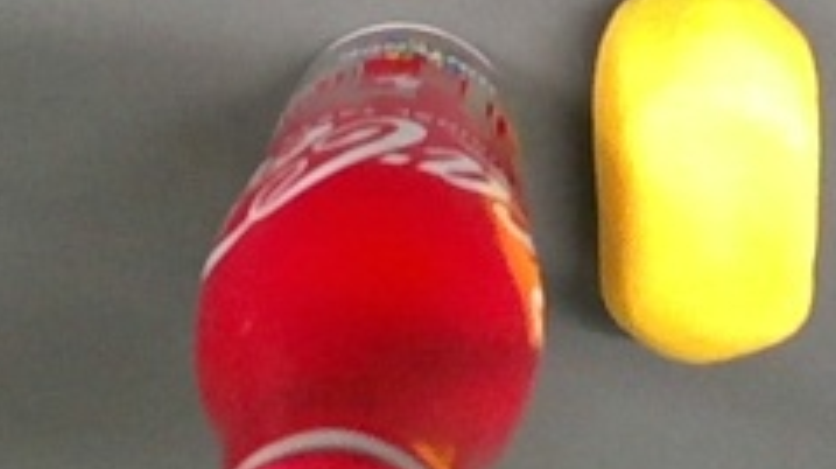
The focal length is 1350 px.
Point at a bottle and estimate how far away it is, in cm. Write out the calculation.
Pixel: (372, 313)
Edges: (202, 390), (519, 419)
Apparent size = √((519 - 202)² + (419 - 390)²) = 318 px
Real size ≈ 4.3 cm
Distance from the camera = focal length · real size / apparent size = 1350 · 4.3 / 318 = 18.3 cm
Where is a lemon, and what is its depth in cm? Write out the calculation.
Pixel: (708, 78)
Edges: (595, 169), (815, 159)
Apparent size = √((815 - 595)² + (169 - 159)²) = 220 px
Real size ≈ 4.3 cm
Distance from the camera = focal length · real size / apparent size = 1350 · 4.3 / 220 = 26.4 cm
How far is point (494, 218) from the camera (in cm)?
20.1
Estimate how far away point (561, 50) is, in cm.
30.2
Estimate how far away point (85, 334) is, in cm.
31.6
